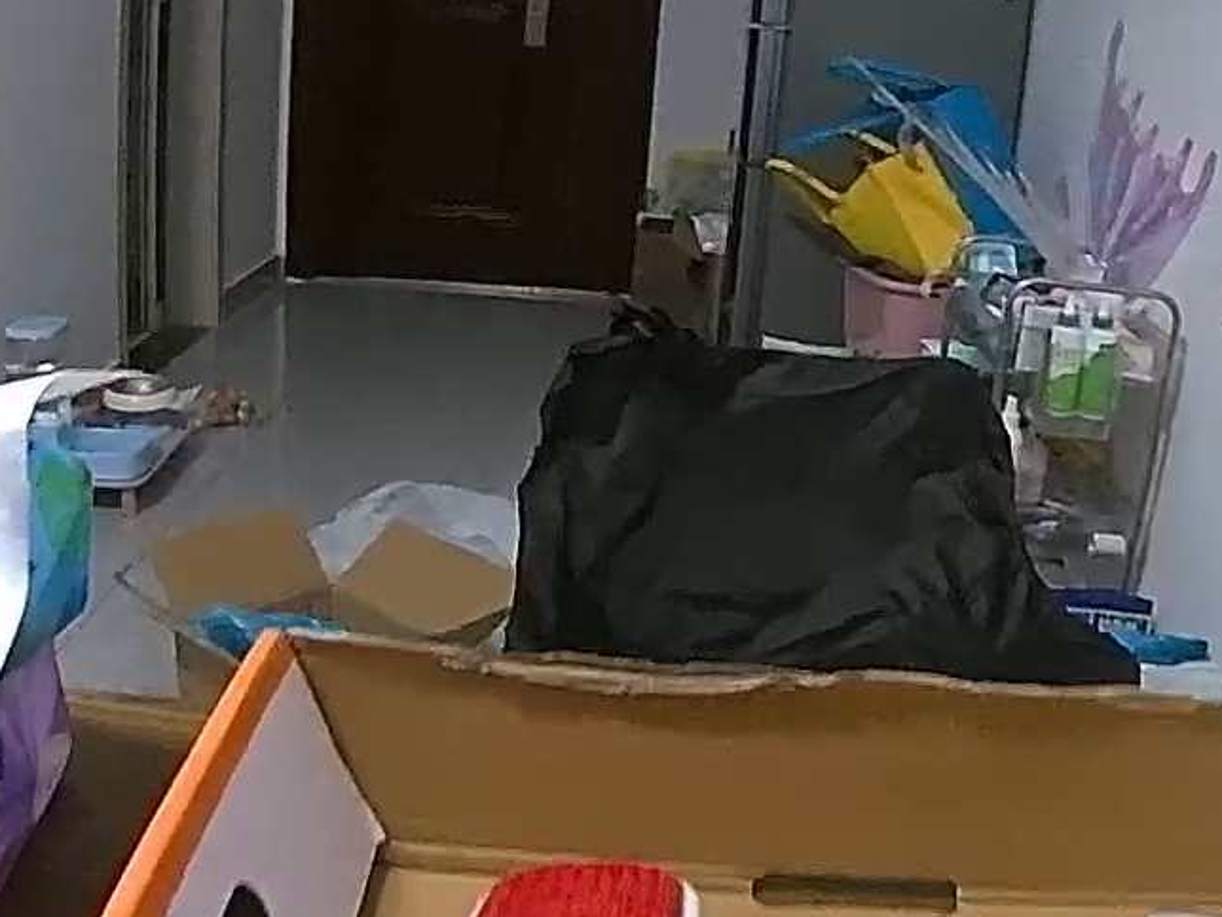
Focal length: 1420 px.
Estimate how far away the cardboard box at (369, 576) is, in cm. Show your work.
Actual size ≈ 41.3 cm
Opposite edges: (169, 613), (484, 556)
Apparent size = √((484 - 169)² + (613 - 556)²) = 320 px
Distance = focal length · actual size / apparent size = 1420 · 41.3 / 320 = 183.3 cm
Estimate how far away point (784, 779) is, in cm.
38.5
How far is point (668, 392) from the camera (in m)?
1.434
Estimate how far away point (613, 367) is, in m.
1.410
